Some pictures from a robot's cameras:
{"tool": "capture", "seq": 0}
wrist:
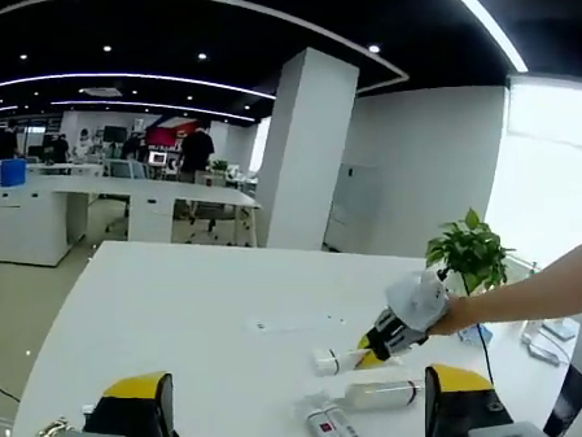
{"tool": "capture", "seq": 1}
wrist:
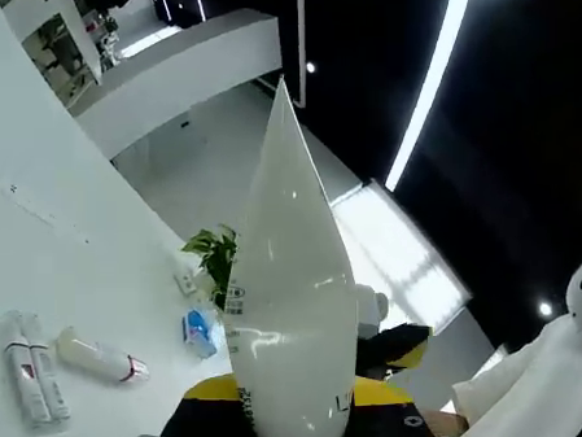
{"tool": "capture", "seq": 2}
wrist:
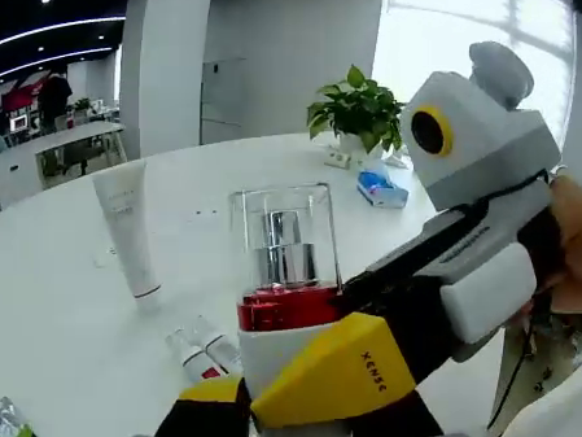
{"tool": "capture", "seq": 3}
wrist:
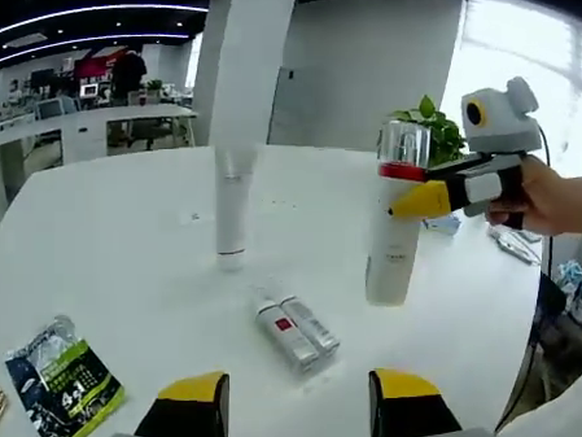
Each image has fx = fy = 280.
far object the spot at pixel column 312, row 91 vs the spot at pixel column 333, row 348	spot at pixel column 312, row 91
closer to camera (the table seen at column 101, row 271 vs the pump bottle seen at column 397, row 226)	pump bottle
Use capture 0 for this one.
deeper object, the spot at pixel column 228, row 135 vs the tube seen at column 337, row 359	spot at pixel column 228, row 135
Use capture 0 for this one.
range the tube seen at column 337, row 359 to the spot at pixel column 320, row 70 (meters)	3.0
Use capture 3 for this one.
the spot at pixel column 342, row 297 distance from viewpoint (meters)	0.4
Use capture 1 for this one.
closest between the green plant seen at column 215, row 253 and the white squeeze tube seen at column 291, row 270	white squeeze tube
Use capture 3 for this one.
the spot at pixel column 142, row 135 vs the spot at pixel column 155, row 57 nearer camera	spot at pixel column 142, row 135
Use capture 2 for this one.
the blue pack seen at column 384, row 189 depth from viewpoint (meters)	0.7
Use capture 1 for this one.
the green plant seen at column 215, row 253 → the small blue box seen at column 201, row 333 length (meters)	0.4
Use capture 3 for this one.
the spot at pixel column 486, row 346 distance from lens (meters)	0.3
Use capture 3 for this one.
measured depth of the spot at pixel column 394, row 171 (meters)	0.2
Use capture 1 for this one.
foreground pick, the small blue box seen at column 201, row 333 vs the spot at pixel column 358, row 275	small blue box seen at column 201, row 333
